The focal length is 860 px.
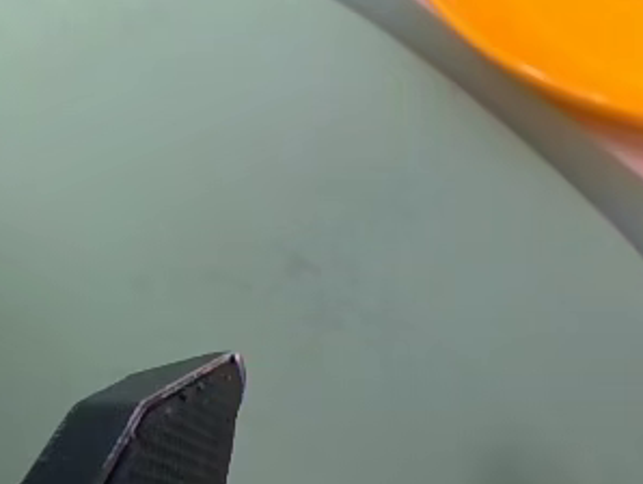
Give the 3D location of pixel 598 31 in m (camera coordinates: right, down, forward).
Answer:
(0.084, -0.063, 0.255)

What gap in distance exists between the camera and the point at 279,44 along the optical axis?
269 mm

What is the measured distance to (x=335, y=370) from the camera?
19.0 cm

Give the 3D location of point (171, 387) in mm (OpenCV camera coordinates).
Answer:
(-14, 14, 82)

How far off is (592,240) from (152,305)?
0.352 ft

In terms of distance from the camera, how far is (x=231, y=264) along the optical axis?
0.704 ft

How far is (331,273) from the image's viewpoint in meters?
0.209

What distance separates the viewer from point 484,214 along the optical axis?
0.705 ft

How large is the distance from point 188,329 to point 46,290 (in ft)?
0.126

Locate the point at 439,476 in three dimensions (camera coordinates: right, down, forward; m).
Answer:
(0.024, 0.048, 0.169)

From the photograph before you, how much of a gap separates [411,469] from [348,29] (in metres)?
0.149

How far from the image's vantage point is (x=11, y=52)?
0.922 ft

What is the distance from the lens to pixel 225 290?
0.209m

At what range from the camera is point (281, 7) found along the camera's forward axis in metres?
0.280

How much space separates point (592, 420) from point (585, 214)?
0.193ft

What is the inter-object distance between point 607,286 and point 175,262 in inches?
4.13

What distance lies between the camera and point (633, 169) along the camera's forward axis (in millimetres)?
219
